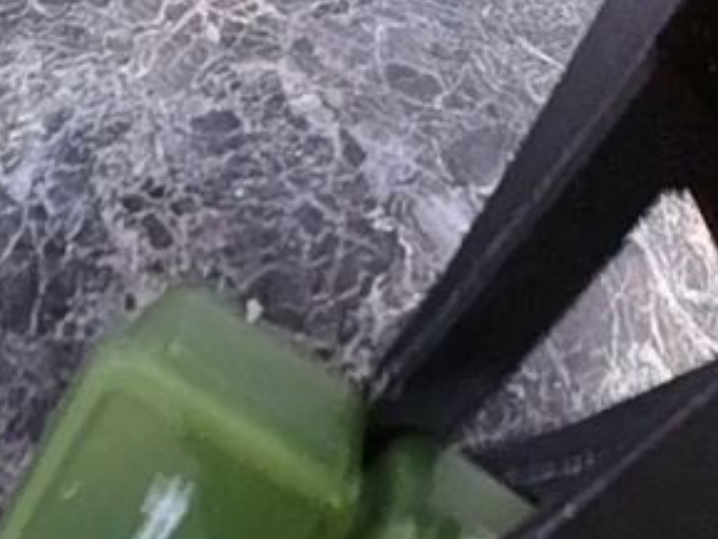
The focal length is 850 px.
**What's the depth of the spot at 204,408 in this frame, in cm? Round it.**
7 centimetres.

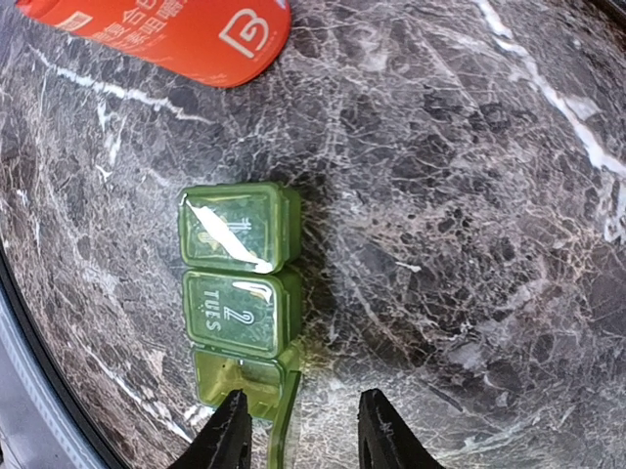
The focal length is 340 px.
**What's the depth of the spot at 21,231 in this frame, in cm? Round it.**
22 centimetres.

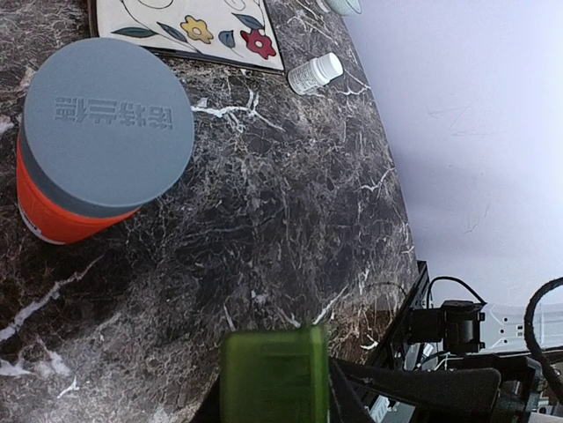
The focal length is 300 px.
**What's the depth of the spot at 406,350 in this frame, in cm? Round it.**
46 centimetres.

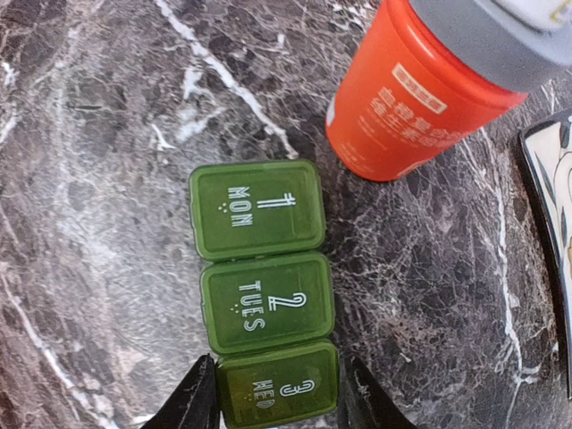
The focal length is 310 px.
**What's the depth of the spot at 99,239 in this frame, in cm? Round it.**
13 centimetres.

